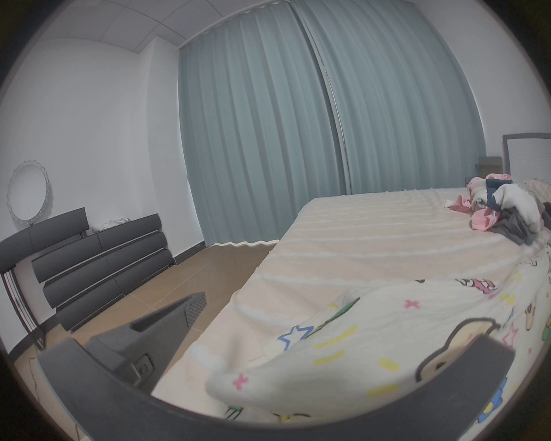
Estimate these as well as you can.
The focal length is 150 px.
1. The spot at (333, 156) is how far from the spot at (200, 101), in cm? A rough figure will do. Return JSON.
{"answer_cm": 153}
2. closest to cam between the spot at (397, 184) and the spot at (363, 256)? Return JSON.
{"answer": "spot at (363, 256)"}
3. how far is the spot at (241, 114) from the spot at (277, 173) in real life
Report lengths in cm. A rough figure will do. Return JSON.
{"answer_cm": 69}
4. Depth reading at the spot at (333, 156), in cm? A rough figure will do. Return JSON.
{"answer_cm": 110}
5. The spot at (297, 88) is it farther from camera than the spot at (241, 114)? Return JSON.
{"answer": false}
